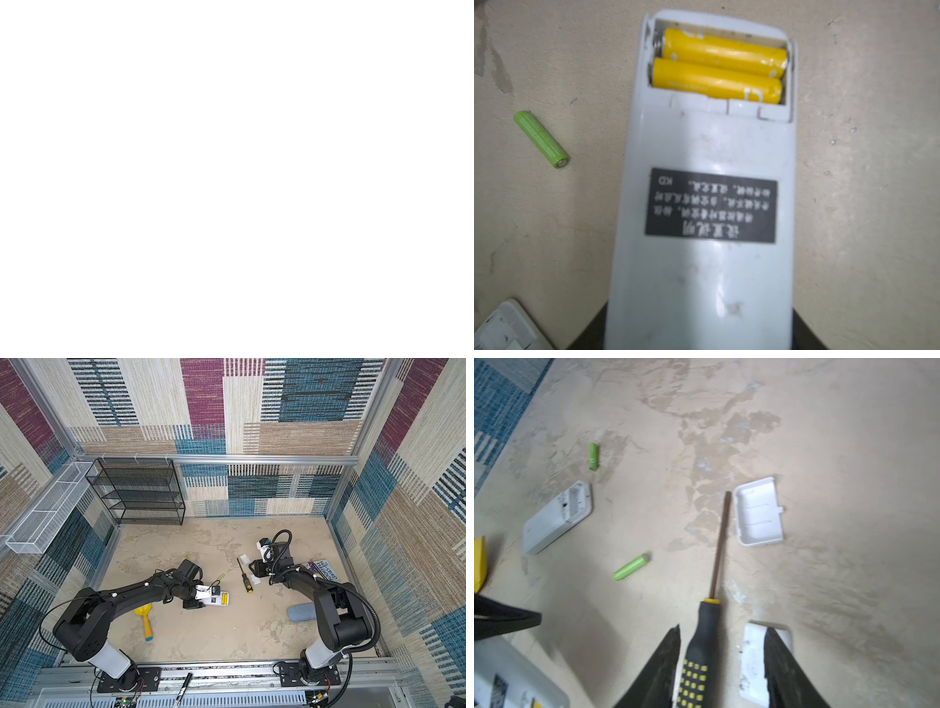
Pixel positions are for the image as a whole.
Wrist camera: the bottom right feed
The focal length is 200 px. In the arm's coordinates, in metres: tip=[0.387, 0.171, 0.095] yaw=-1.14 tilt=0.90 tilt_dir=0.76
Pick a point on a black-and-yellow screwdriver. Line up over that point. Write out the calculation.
Black-and-yellow screwdriver: pixel (701, 645)
Spot straight below the gripper: (755, 628)
Error right in the picture ~ -0.039 m
Error up in the picture ~ -0.010 m
Picture right, in the arm's axes = (cos(yaw), sin(yaw)) = (cos(-1.14), sin(-1.14)) = (0.418, -0.909)
Picture up, in the arm's axes = (-sin(yaw), cos(yaw)) = (0.909, 0.418)
Move = error right * picture right + error up * picture up = -0.039 * (0.418, -0.909) + (-0.010) * (0.909, 0.418) = (-0.025, 0.031) m
Goal = tip + move = (0.387, 0.171) + (-0.025, 0.031) = (0.362, 0.202) m
Distance to move = sqrt((-0.025)**2 + 0.031**2) = 0.040 m
Already lined up (within 0.02 m)? 0.040 >= 0.02, so no
